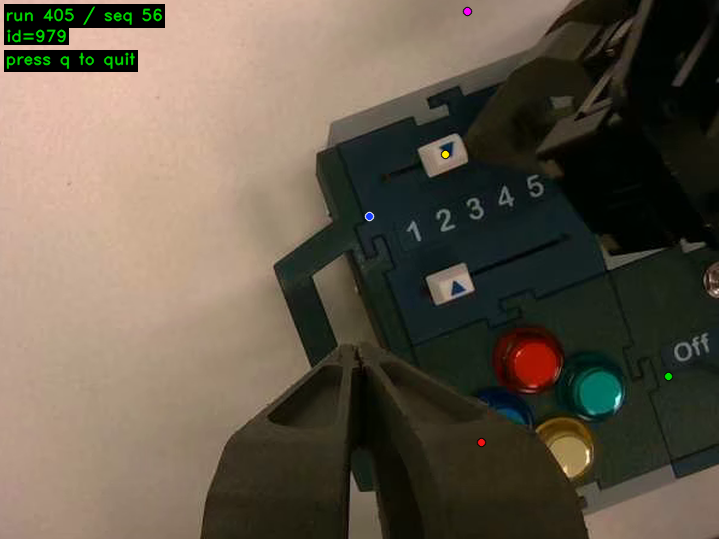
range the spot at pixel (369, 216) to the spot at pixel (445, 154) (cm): 4.3
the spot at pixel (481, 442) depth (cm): 8.2
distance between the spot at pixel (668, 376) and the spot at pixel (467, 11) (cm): 23.6
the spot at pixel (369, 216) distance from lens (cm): 24.1
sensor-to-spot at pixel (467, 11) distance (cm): 32.6
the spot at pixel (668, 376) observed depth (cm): 25.9
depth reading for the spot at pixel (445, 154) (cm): 22.8
